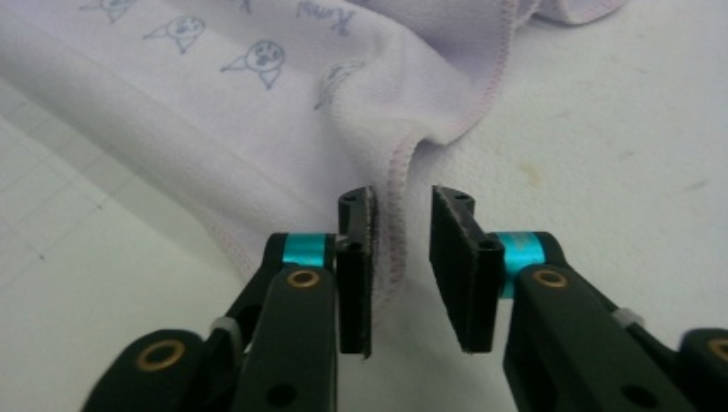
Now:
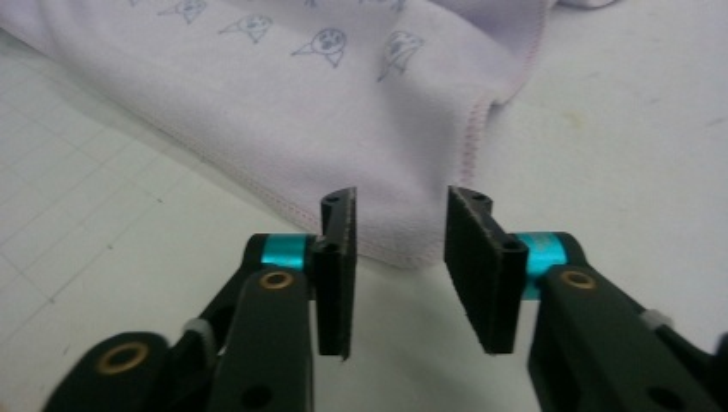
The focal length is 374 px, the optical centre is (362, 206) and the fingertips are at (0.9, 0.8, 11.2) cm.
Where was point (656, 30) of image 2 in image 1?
[645, 57]
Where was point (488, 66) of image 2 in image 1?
[436, 97]
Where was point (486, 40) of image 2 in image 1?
[442, 65]
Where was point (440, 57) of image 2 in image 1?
[378, 86]
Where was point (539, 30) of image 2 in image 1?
[503, 57]
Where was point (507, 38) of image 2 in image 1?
[466, 63]
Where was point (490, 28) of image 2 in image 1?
[447, 50]
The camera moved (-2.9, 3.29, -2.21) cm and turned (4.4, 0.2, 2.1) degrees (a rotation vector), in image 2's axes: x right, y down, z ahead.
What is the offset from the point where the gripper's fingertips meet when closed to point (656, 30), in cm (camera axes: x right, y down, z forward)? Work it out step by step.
Same point in image 1: (645, 57)
Lens distortion: small
With the camera's turn undone = (645, 57) rotated by (-4.4, -0.2, -2.1) degrees = (630, 80)
Disparity in y = 80 − 30 = 50 px
Pixels from centre = 80 − 206 = -126 px
Depth = (focal length × move down − pixels from centre × move ahead) ÷ disparity = (374 × 3.29 − (-126) × (-2.21)) ÷ 50 = (1230.46 − 278.46) ÷ 50 = 952 ÷ 50 = 19.0 cm
Right of the camera ≈ 15.1 cm
Down from the camera ≈ -9.1 cm
Offset = (right, down, depth) − fingertips = (15.1, -9.1, 19.0) − (0.9, 0.8, 11.2) = (14.2, -9.9, 7.8) cm
Would the fingertips close on that exact spot? no
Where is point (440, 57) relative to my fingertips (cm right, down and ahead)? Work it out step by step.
Same point in image 1: (378, 86)
Lens distortion: small
With the camera's turn undone = (378, 86) rotated by (-4.4, -0.2, -2.1) degrees = (373, 117)
Disparity in x = 373 − 440 = -67 px
Pixels from centre = 373 − 362 = 11 px
Depth = (focal length × move right − pixels from centre × move ahead) ÷ disparity = (374 × (-2.9) − 11 × (-2.21)) ÷ (-67) = (-1084.6 − (-24.31)) ÷ (-67) = -1060.29 ÷ (-67) = 15.8 cm
Right of the camera = (x − centre x) × depth ÷ focal length = (440 − 362) × 15.8 ÷ 374 = 3.3 cm
Down from the camera = (y − centre y) × depth ÷ focal length = (57 − 206) × 15.8 ÷ 374 = -6.3 cm
Offset = (right, down, depth) − fingertips = (3.3, -6.3, 15.8) − (0.9, 0.8, 11.2) = (2.4, -7.1, 4.6) cm
Would the fingertips close on that exact spot? no
